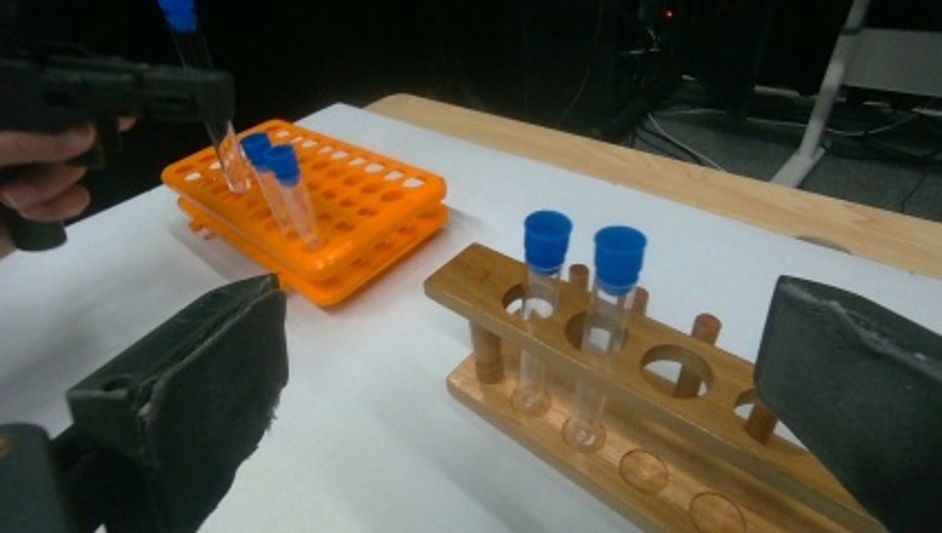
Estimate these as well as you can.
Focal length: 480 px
### Suppose the camera sits at the origin with axes x forward, y left, z up. Where, in cm, is the blue-capped test tube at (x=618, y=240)?
(15.4, -4.7, 0.8)

